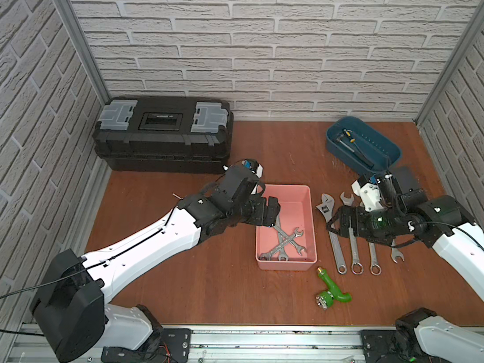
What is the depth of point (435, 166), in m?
1.17
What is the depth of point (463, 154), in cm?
102.4
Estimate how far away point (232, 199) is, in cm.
60.8
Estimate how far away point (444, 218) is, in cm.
51.4
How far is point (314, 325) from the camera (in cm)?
79.4
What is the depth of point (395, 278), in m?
0.86
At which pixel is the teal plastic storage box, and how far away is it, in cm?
(372, 155), 114.2 cm
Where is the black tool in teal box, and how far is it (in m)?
(345, 136), 1.170 m
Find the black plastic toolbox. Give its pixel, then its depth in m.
(198, 134), 0.930 m
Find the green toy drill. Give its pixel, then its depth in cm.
(324, 300), 79.2 cm
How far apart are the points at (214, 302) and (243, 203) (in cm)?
35.0
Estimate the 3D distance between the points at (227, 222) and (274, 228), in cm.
37.2
